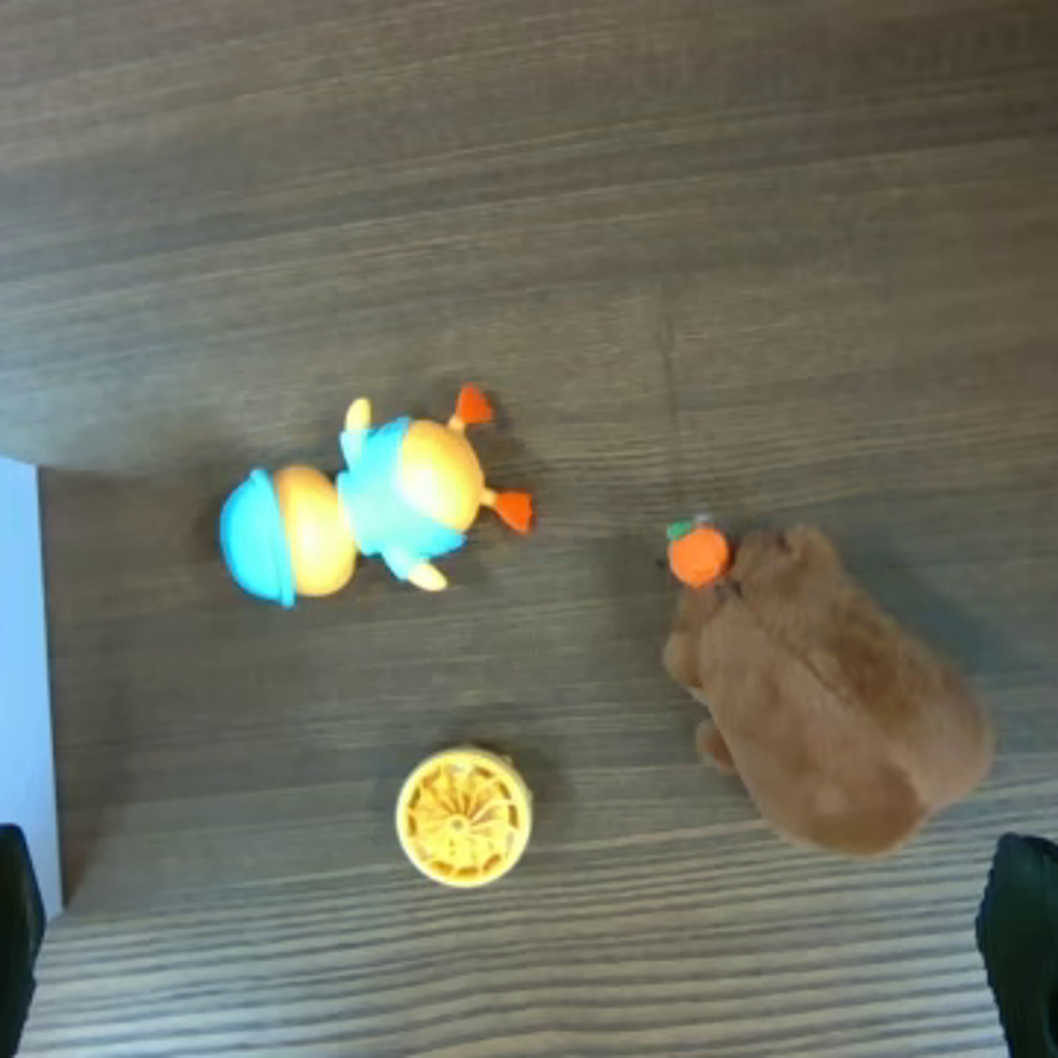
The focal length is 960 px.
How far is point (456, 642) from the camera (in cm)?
39.2
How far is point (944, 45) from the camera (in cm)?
40.1
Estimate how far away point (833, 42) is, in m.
0.405
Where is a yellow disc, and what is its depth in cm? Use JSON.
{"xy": [462, 806], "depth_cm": 36.1}
